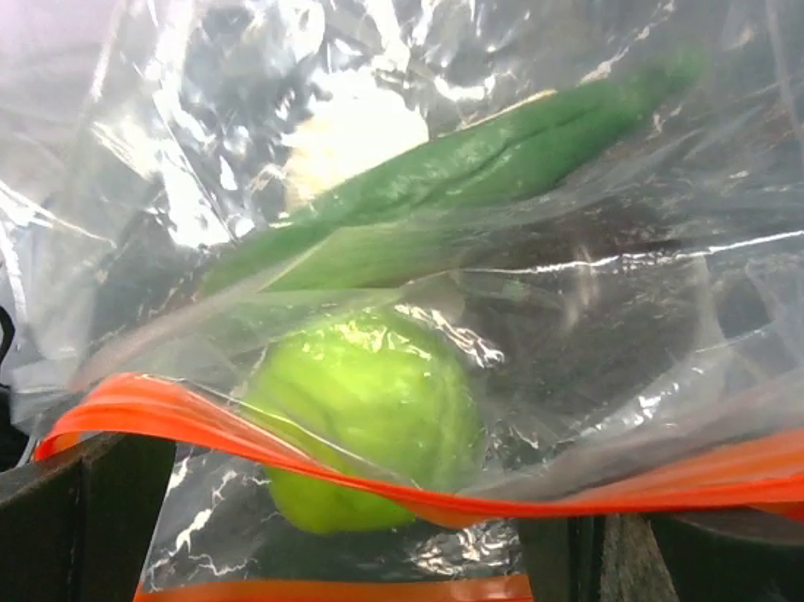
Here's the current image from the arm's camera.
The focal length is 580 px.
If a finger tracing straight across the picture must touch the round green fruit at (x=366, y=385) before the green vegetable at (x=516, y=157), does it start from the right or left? left
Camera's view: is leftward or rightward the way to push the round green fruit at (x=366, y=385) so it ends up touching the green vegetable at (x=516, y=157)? rightward
